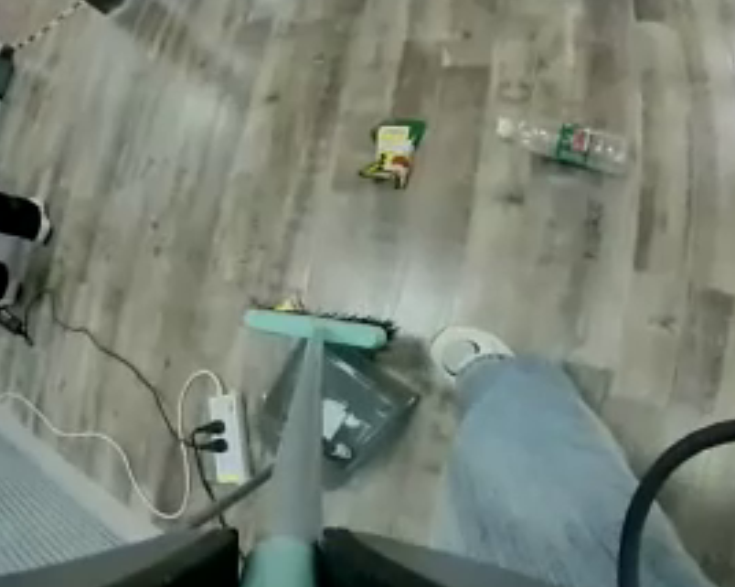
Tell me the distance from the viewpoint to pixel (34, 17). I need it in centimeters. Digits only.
206.3
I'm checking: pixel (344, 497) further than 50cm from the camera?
yes
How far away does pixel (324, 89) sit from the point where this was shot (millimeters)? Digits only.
1030
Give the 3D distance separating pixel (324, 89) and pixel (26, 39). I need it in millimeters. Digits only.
2671
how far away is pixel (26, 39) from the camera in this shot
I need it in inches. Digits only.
79.8
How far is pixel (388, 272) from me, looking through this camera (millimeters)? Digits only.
885
